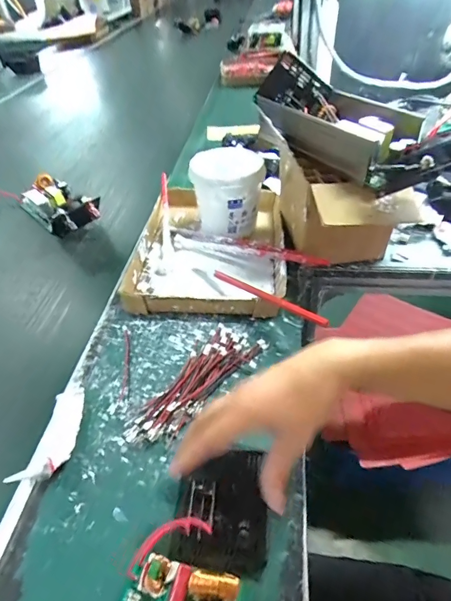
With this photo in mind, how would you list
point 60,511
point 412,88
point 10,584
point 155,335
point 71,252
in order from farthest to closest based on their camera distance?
point 412,88 → point 71,252 → point 155,335 → point 60,511 → point 10,584

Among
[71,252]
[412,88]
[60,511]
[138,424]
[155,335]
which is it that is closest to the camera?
[60,511]

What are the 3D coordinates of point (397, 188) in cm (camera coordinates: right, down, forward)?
(21.4, -14.0, 47.3)

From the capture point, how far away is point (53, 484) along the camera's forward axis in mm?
383

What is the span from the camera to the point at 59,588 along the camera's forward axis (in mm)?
323

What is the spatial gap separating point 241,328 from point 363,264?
0.23 meters

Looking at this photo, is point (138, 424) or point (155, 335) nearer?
point (138, 424)

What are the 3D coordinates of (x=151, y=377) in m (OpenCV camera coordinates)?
(-0.092, 0.096, 0.471)

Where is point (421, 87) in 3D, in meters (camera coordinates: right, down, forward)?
(0.467, -0.508, 0.902)

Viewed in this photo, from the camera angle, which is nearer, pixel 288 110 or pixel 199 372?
pixel 199 372

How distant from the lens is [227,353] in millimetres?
469

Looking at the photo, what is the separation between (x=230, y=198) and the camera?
614mm

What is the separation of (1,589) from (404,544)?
961 mm

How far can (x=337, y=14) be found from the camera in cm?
98.0

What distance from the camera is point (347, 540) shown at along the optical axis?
3.186 ft

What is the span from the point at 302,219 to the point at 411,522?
834 mm

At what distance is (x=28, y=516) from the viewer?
36.4cm

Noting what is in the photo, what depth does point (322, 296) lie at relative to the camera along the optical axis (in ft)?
2.15

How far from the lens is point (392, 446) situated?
0.84 m

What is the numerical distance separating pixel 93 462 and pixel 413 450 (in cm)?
71.9

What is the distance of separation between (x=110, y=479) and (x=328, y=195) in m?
0.42

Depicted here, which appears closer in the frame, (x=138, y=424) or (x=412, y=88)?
(x=138, y=424)

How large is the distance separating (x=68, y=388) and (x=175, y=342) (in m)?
0.14
